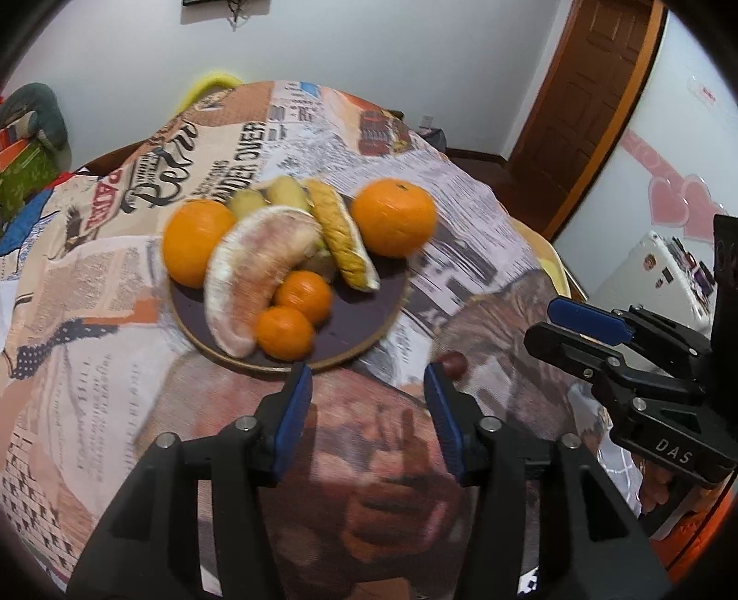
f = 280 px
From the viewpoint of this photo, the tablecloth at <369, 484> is 13 cm away.
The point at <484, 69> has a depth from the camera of 131 cm.
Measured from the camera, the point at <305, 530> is 11 cm away.
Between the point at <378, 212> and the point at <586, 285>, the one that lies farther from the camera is the point at <586, 285>.
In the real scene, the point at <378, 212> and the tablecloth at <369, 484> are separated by 17 cm, point to point.
